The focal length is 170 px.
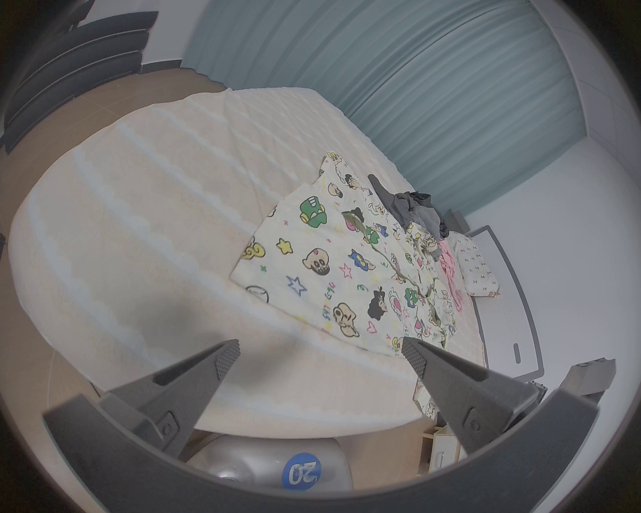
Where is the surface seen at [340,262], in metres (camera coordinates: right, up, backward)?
(0.032, -0.010, -0.259)

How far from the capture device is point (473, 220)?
1525mm

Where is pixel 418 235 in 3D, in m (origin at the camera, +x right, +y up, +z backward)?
(0.346, 0.071, -0.551)

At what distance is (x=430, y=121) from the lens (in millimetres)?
1043

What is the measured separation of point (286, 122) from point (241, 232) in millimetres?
387

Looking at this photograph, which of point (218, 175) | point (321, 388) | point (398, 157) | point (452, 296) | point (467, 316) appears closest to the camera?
point (321, 388)

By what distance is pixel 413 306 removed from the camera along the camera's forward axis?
1.161 feet

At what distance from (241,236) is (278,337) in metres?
0.110

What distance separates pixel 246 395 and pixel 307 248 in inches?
6.98

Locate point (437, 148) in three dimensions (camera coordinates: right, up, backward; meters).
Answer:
(1.050, 0.959, -1.201)

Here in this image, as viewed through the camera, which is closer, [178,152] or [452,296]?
[178,152]

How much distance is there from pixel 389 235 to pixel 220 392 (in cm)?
43.8

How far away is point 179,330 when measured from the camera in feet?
0.341

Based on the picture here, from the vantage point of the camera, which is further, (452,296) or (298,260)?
(452,296)

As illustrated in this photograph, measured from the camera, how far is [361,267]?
0.284 m

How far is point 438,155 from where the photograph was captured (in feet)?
4.081

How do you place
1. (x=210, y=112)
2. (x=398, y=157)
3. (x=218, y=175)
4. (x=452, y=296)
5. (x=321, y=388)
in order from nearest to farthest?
(x=321, y=388)
(x=218, y=175)
(x=210, y=112)
(x=452, y=296)
(x=398, y=157)

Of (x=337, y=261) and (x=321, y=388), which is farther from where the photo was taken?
(x=337, y=261)

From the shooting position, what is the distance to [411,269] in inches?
16.35

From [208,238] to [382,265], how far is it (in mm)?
293

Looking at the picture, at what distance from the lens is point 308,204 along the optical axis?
0.243 meters

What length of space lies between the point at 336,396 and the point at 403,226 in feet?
1.763

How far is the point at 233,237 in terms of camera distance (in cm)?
17.0
